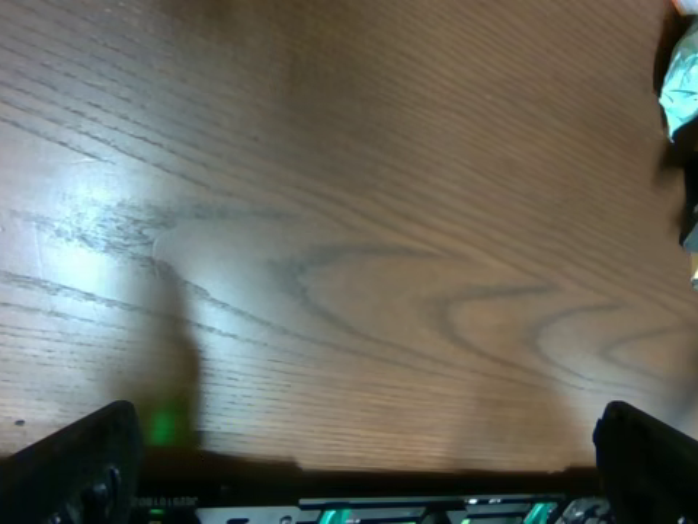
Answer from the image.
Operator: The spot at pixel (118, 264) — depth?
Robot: 0.247 m
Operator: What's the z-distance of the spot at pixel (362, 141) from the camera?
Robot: 0.257 m
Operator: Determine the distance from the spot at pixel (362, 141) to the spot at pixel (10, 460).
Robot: 0.216 m
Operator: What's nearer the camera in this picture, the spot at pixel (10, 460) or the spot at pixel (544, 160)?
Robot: The spot at pixel (10, 460)
